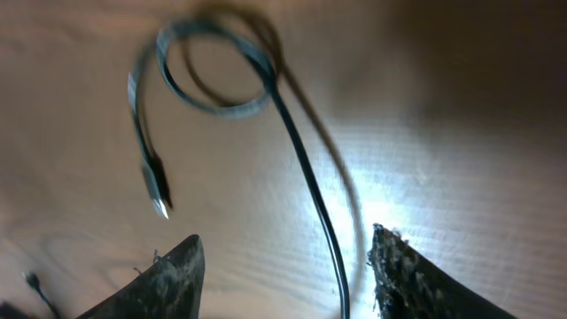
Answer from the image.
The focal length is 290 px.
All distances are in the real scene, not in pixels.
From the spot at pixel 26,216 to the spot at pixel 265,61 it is 37.0 cm.
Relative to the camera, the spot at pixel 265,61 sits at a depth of 14.2 cm.
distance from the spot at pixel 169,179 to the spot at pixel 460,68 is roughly 18.0 cm
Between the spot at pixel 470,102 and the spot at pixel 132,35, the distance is 18.4 cm.
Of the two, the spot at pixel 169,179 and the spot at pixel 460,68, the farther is the spot at pixel 169,179.
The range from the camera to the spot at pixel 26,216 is 33.6 cm.
